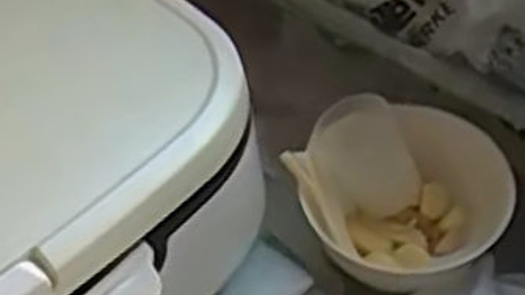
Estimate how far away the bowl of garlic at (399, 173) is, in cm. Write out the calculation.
Edges: (325, 111), (475, 261)
Real size ≈ 13.9 cm
Size in the image = √((475 - 325)² + (261 - 111)²) = 212 px
Focal length ≈ 1020 px
Depth = focal length · real size / size in the image = 1020 · 13.9 / 212 = 66.9 cm
